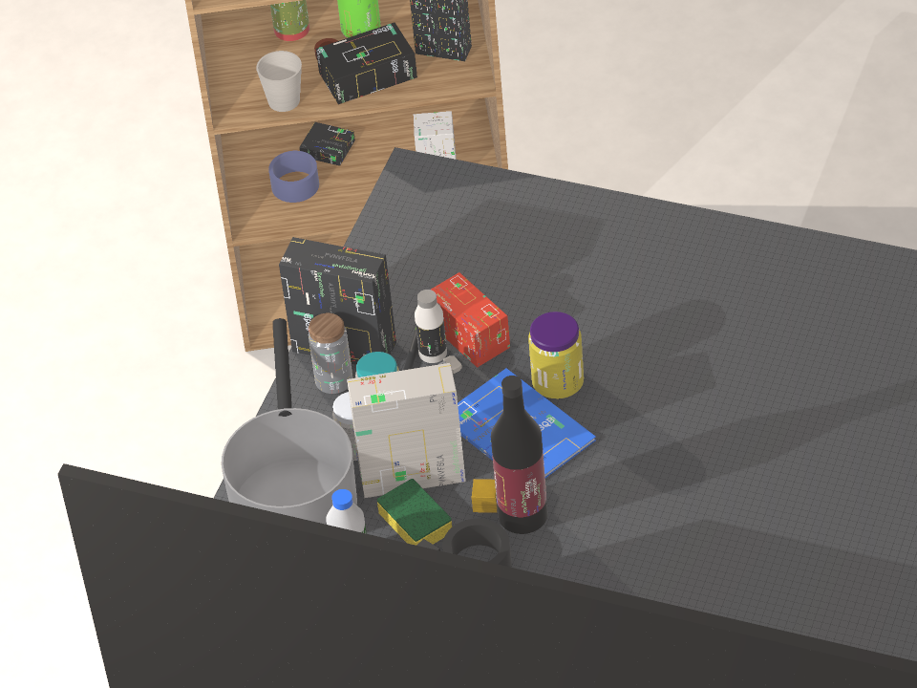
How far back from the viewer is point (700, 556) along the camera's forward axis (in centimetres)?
496.5

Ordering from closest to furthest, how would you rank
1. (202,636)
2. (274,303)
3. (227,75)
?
(202,636), (227,75), (274,303)

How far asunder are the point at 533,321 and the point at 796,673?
103.8 centimetres

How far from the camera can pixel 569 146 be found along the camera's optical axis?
6.693m

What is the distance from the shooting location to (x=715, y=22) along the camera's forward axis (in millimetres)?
6918

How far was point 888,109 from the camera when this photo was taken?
670.3 centimetres

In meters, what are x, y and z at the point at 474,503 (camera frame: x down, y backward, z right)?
(0.243, -5.037, 0.024)

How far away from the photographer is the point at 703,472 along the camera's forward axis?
5.077 meters

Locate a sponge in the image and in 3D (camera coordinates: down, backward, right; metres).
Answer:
(414, 513), at (0.258, -5.016, -0.068)

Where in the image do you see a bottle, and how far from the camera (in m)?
(430, 328), 5.212 m

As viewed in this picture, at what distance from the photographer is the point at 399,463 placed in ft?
16.546

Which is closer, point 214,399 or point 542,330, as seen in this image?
point 542,330

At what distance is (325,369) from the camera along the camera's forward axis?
204.46 inches

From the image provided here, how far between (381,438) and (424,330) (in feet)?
0.933

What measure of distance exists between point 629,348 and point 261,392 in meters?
1.219

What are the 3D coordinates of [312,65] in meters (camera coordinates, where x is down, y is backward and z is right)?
(-0.510, -6.040, -0.267)

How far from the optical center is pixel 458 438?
5.021 meters

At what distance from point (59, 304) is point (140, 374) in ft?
0.862

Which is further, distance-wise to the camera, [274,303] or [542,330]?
[274,303]
